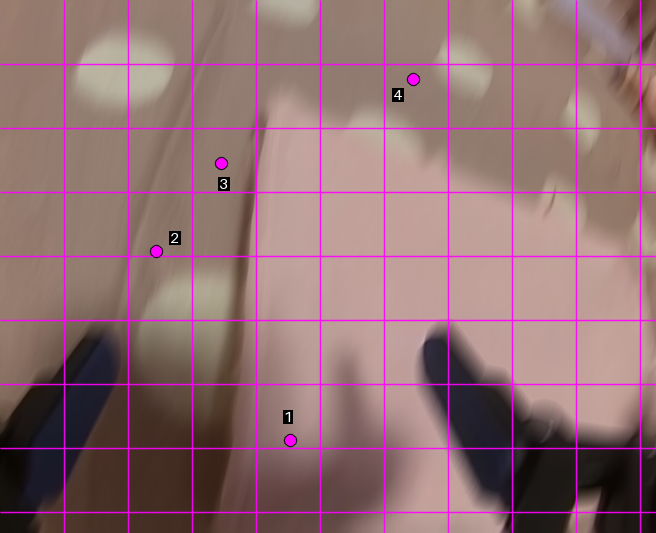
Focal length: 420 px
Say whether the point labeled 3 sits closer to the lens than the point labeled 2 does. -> no
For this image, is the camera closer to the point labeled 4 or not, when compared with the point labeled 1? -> no
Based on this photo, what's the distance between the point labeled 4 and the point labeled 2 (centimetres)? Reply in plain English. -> Measured in 3D, the distance from the point labeled 4 to the point labeled 2 is 29 centimetres.
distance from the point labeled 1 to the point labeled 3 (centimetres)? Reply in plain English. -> The distance from the point labeled 1 to the point labeled 3 is 16 centimetres.
